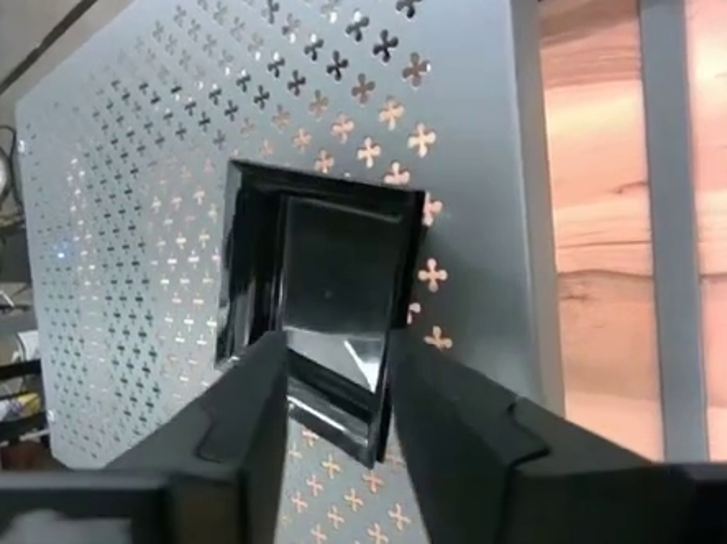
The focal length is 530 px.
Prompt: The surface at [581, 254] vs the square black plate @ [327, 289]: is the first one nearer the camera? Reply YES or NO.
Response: NO.

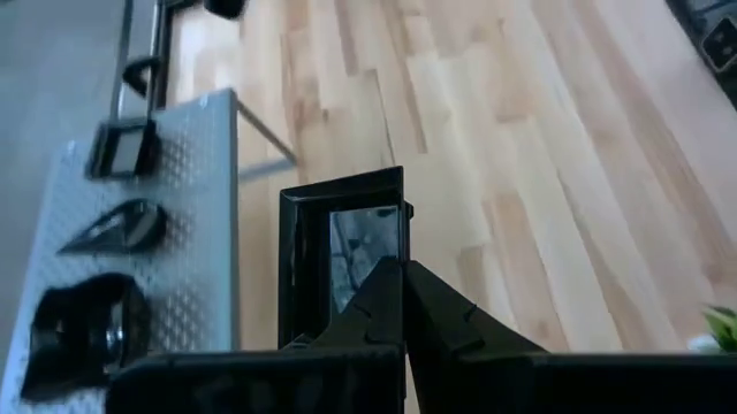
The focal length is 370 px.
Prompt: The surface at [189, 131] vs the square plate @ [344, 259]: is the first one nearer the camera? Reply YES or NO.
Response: NO.

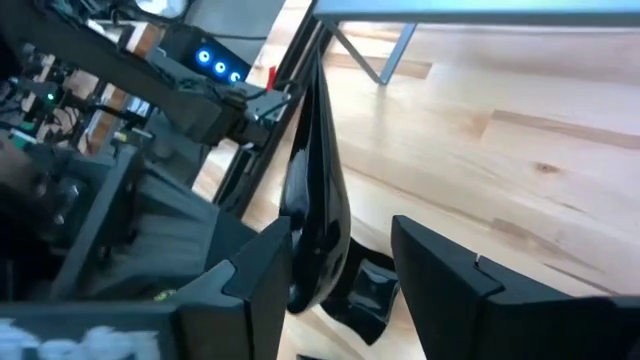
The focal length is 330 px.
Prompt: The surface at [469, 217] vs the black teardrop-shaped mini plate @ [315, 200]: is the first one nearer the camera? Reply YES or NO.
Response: NO.

